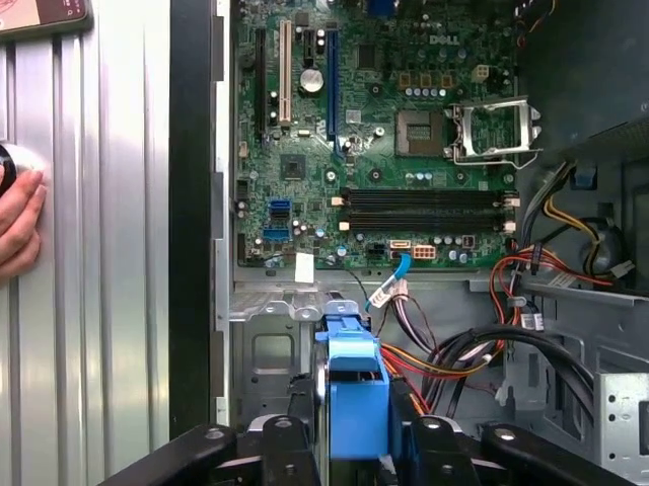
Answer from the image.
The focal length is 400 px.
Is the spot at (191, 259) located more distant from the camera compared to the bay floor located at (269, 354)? No
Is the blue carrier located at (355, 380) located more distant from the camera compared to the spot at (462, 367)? No
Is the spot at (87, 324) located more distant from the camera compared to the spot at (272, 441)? Yes
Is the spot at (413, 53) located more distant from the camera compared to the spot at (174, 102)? Yes
